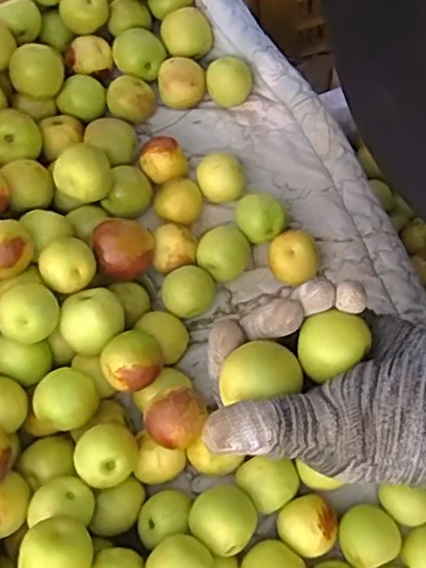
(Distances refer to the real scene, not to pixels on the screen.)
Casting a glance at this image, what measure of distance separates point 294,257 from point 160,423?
0.139m

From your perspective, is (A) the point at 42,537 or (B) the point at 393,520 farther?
(B) the point at 393,520

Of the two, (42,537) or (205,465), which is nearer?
(42,537)

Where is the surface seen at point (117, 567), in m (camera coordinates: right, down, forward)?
(-0.048, 0.149, 0.365)

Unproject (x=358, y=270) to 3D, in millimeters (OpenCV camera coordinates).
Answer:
(103, -10, 460)

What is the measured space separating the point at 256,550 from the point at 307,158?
0.273 m

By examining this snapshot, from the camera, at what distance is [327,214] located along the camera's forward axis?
47.5 cm

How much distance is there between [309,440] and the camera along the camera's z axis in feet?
0.959

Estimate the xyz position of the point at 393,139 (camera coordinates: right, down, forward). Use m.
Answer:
(0.083, -0.067, 0.296)

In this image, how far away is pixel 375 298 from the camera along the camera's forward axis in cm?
45.3

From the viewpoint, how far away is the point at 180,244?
453 millimetres

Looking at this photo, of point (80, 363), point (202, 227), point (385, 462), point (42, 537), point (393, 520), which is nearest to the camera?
point (385, 462)

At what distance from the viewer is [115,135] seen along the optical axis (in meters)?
0.488

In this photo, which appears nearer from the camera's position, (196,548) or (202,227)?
(196,548)

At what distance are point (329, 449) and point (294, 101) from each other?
0.294 m

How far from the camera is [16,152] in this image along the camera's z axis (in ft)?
1.528

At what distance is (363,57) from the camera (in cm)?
28.0

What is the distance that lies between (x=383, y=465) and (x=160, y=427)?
13.8cm

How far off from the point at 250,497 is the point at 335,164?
0.243 metres

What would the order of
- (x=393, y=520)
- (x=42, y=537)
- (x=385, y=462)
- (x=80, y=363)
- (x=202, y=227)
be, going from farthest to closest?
(x=202, y=227) → (x=80, y=363) → (x=393, y=520) → (x=42, y=537) → (x=385, y=462)

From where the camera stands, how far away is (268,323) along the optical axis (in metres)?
0.325

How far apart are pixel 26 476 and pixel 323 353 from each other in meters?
0.203

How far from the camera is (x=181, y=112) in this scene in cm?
51.2
